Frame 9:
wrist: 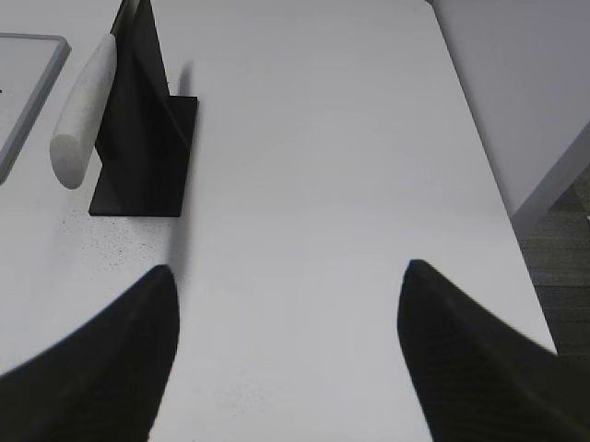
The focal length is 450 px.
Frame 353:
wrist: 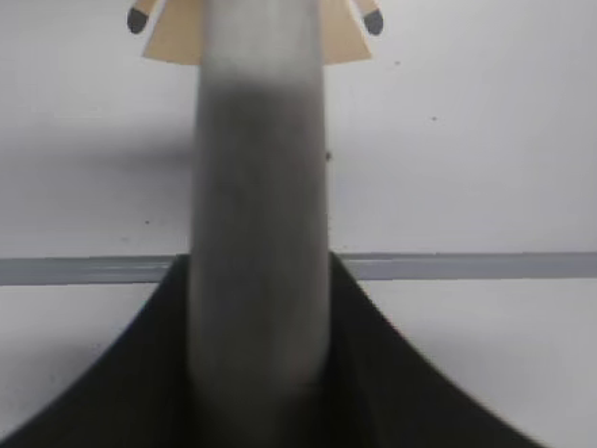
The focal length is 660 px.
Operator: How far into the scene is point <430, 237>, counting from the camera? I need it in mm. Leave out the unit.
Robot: 196
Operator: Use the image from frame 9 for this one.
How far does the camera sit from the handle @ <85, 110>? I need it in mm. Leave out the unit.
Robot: 269
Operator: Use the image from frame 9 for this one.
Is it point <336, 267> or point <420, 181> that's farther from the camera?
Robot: point <420, 181>
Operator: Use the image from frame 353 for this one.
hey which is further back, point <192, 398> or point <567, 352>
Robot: point <567, 352>
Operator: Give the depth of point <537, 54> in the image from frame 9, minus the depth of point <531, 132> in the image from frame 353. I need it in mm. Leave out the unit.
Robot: 211
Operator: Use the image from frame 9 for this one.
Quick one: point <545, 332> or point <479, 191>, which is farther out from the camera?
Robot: point <479, 191>
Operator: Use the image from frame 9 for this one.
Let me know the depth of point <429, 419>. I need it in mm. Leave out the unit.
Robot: 104
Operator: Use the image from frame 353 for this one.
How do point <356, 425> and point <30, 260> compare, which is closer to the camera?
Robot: point <356, 425>
